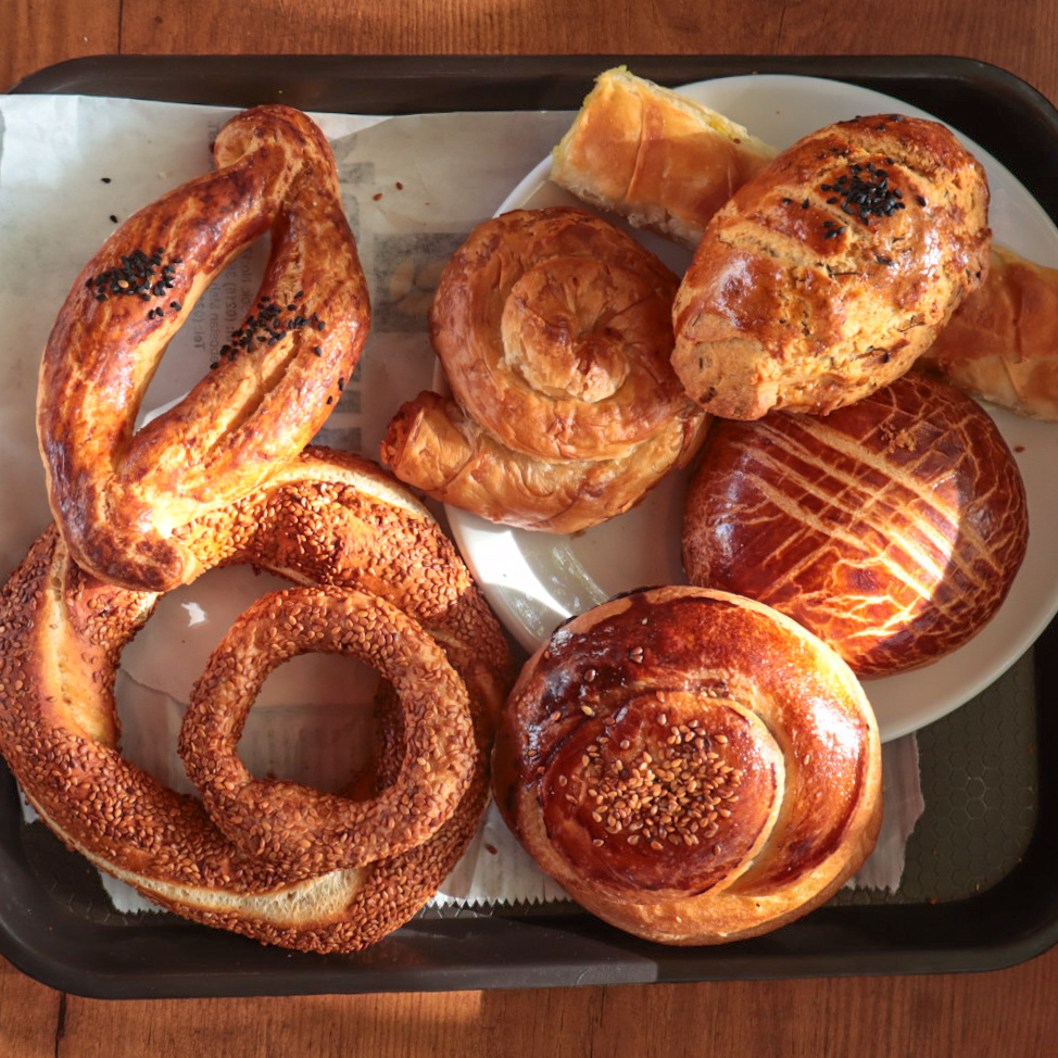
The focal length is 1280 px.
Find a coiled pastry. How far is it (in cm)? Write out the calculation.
Location: (166, 827)
Edges: (25, 795), (481, 601)
Apparent size = √((481 - 25)² + (795 - 601)²) = 496 px
Actual size ≈ 16.2 cm
Distance from the camera = focal length · actual size / apparent size = 1280 · 16.2 / 496 = 41.8 cm
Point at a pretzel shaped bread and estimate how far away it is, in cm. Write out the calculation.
Location: (247, 374)
Edges: (90, 569), (317, 126)
Apparent size = √((317 - 90)² + (569 - 126)²) = 498 px
Actual size ≈ 15.5 cm
Distance from the camera = focal length · actual size / apparent size = 1280 · 15.5 / 498 = 39.8 cm
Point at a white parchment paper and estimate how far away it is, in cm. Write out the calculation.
Location: (401, 264)
Edges: (45, 97), (533, 899)
Apparent size = √((533 - 45)² + (899 - 97)²) = 939 px
Actual size ≈ 32.7 cm
Distance from the camera = focal length · actual size / apparent size = 1280 · 32.7 / 939 = 44.6 cm
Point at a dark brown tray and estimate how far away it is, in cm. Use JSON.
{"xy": [975, 755], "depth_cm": 45.7}
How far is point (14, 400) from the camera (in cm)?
43.7
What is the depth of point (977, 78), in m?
0.44
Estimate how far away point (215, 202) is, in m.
0.40
